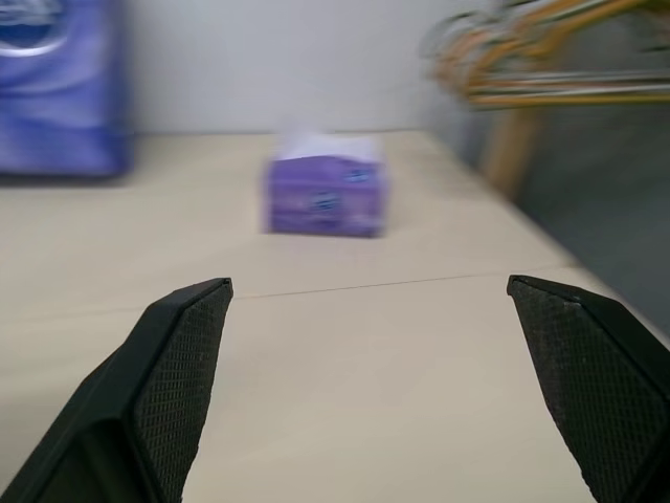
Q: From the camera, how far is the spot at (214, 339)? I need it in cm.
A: Around 9.1 cm.
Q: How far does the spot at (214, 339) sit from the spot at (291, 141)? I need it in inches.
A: That's roughly 14.6 in.
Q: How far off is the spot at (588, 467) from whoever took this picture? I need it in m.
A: Approximately 0.072 m.
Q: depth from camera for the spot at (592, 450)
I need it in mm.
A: Its depth is about 72 mm.
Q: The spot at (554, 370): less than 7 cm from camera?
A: No.
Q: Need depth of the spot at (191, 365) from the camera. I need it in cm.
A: Maybe 7.6 cm.
